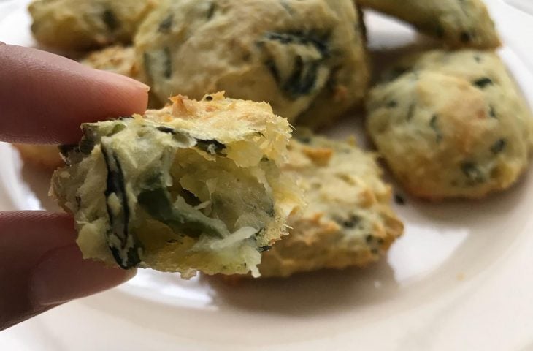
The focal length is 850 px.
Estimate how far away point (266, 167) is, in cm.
14.8
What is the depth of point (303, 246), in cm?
20.2
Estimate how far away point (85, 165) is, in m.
0.141
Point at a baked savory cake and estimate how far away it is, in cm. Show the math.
Pixel: (180, 187)
Endpoints: (58, 200), (294, 180)
Size in pixels = sqrt((294 - 58)^2 + (200 - 180)^2) = 237 px
Real size: about 3.9 cm
Distance = focal length * real size / size in pixels = 850 * 3.9 / 237 = 14.0 cm
